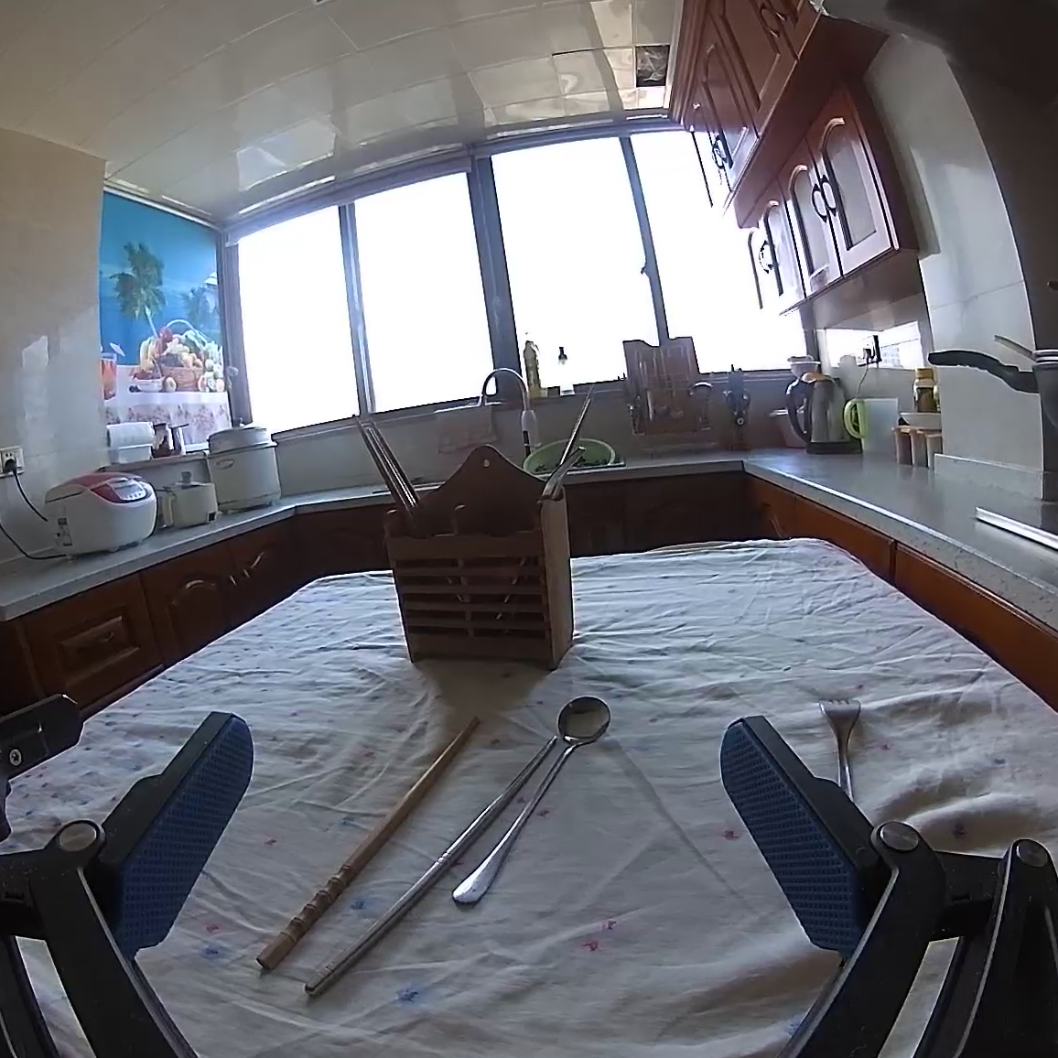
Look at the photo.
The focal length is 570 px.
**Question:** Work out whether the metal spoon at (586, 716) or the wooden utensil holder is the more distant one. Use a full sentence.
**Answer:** Between the metal spoon at (586, 716) and the wooden utensil holder, the object deeper in the scene is the wooden utensil holder.

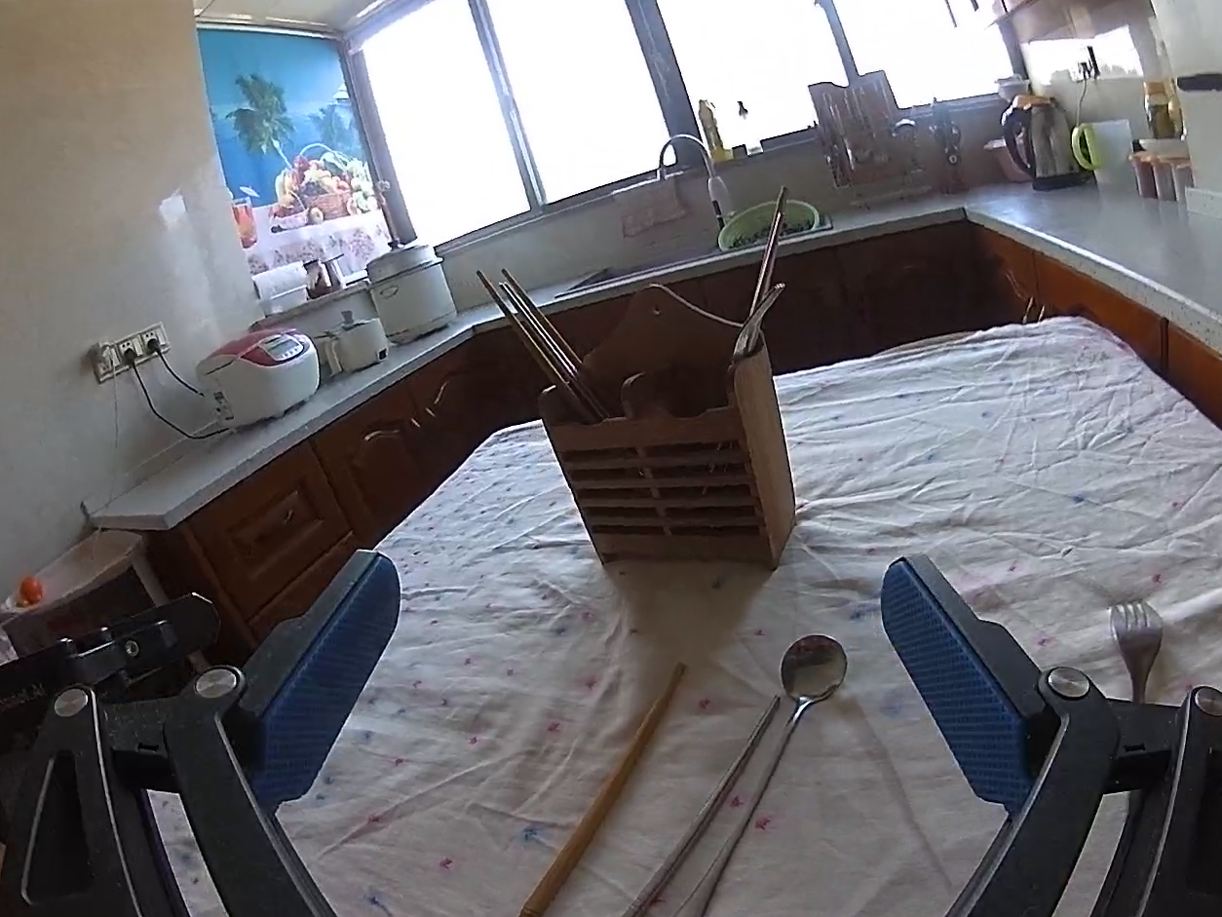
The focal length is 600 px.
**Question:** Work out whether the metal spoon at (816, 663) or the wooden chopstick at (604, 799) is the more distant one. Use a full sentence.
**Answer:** Between the metal spoon at (816, 663) and the wooden chopstick at (604, 799), the object deeper in the scene is the metal spoon.

